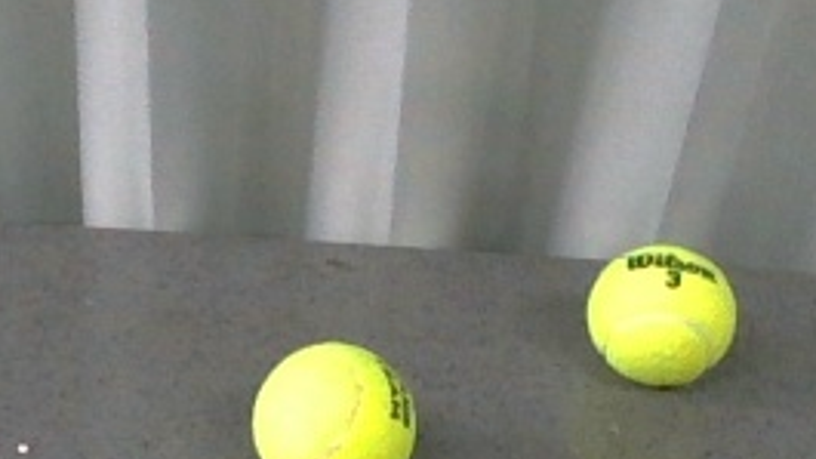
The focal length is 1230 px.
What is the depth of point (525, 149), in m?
0.699
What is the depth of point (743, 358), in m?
0.636
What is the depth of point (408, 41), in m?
0.639
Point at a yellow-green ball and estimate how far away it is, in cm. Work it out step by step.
Location: (660, 300)
Opposite edges: (589, 315), (734, 315)
Apparent size = 734 - 589 = 145 px
True size ~ 6.6 cm
Depth = focal length * true size / apparent size = 1230 * 6.6 / 145 = 56.0 cm
